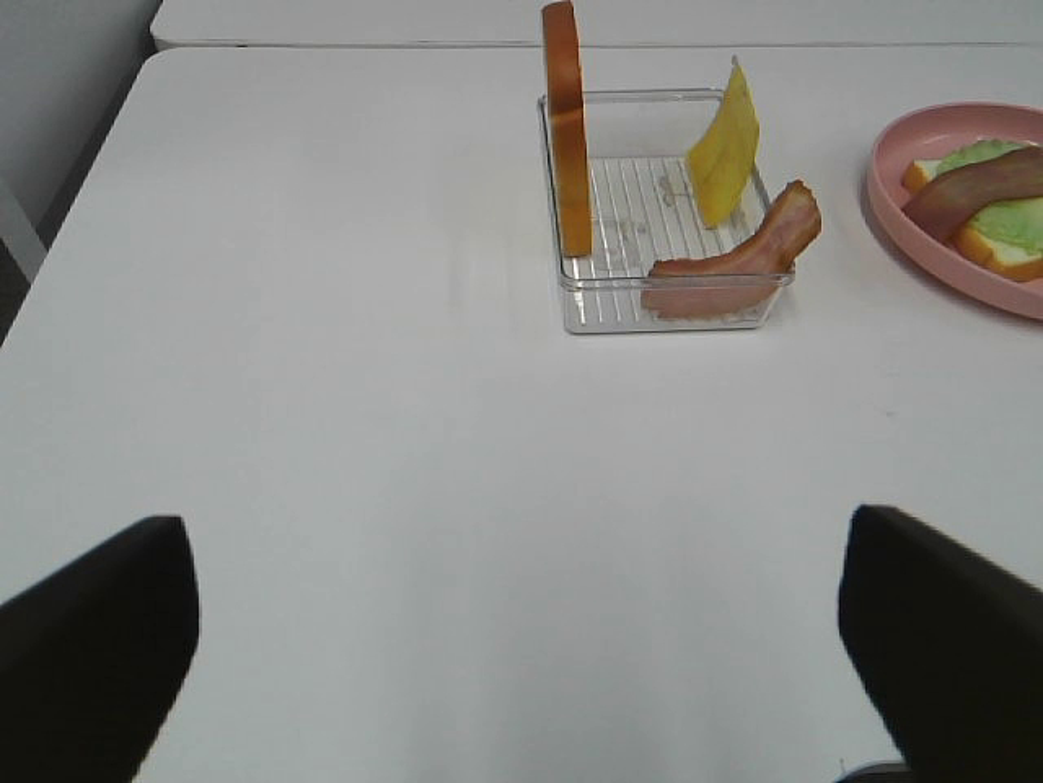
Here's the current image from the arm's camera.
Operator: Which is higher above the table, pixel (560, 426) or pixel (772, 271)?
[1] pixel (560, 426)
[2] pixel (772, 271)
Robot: [2]
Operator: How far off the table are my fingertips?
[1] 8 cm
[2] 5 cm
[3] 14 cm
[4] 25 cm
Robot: [4]
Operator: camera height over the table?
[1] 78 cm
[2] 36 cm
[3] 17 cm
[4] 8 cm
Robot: [2]
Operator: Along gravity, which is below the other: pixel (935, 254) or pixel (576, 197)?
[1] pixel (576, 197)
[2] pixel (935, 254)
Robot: [2]
